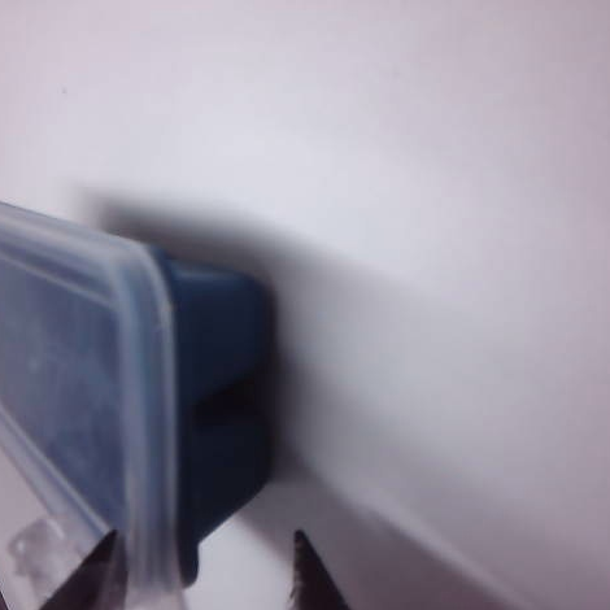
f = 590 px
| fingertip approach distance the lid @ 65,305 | 1.7 inches |
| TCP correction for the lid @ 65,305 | 1.3 inches to the left and 0.7 inches up |
